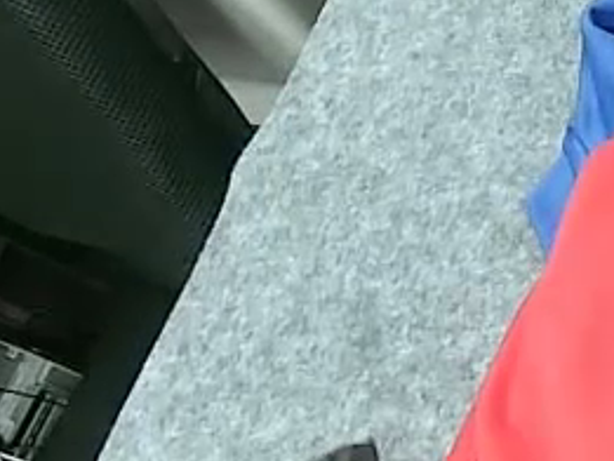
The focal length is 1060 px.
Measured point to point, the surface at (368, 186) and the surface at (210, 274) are 7 centimetres apart.
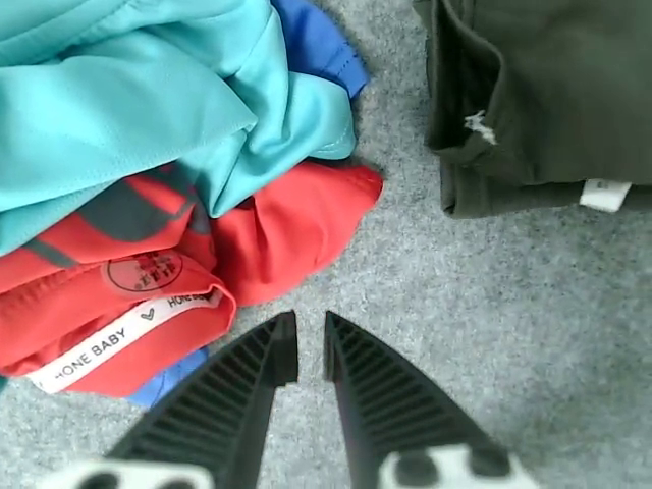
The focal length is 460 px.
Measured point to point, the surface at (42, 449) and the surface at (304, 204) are 22 centimetres apart.
